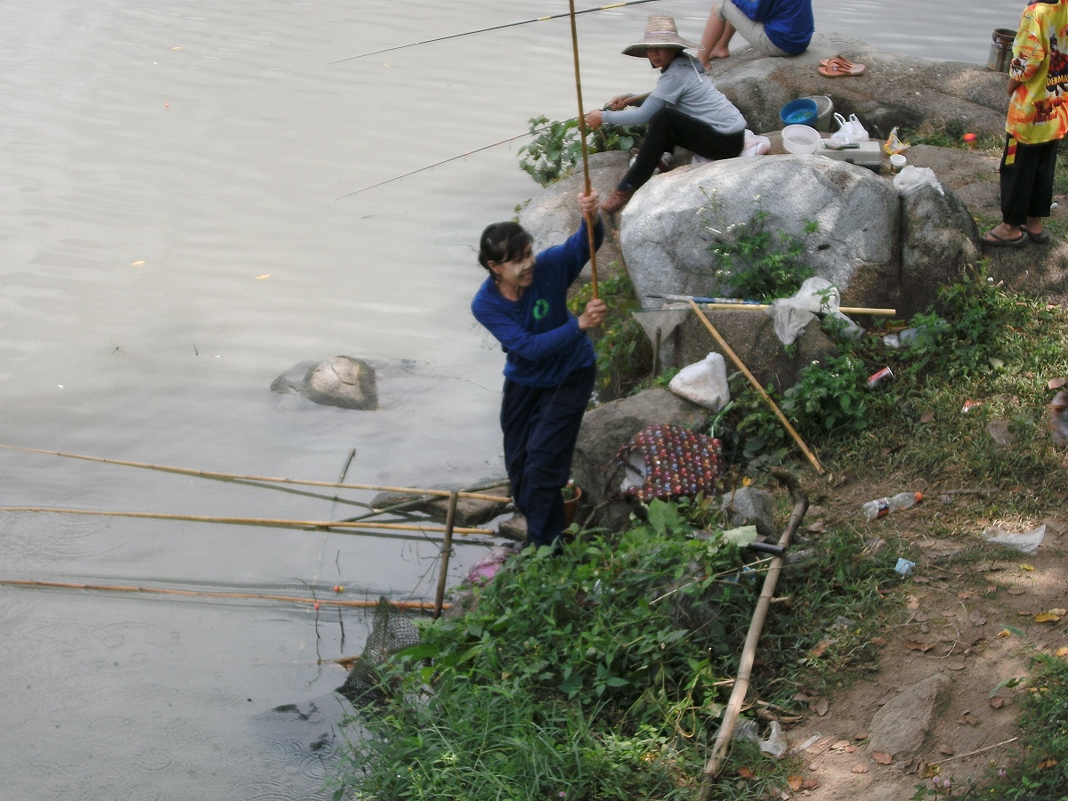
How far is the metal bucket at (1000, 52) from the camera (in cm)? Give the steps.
Opposite edges: (1005, 28), (997, 71)
Real size ≈ 35.0 cm
Size in pixels = sqrt((1005 - 997)^2 + (71 - 28)^2) = 44 px
Focal length ≈ 2000 px
Distance = focal length * real size / size in pixels = 2000 * 35.0 / 44 = 1590.9 cm
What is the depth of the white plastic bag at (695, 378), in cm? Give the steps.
Opposite edges: (668, 385), (728, 385)
Real size ≈ 29.2 cm
Size in pixels = 728 - 668 = 60 px
Distance = focal length * real size / size in pixels = 2000 * 29.2 / 60 = 973.3 cm
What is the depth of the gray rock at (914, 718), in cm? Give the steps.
Opposite edges: (936, 673), (894, 755)
Real size ≈ 28.1 cm
Size in pixels = sqrt((936 - 894)^2 + (755 - 673)^2) = 92 px
Distance = focal length * real size / size in pixels = 2000 * 28.1 / 92 = 610.9 cm
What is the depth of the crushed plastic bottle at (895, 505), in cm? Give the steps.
Opposite edges: (863, 512), (922, 494)
Real size ≈ 25.6 cm
Size in pixels = sqrt((922 - 863)^2 + (512 - 494)^2) = 62 px
Distance = focal length * real size / size in pixels = 2000 * 25.6 / 62 = 825.8 cm
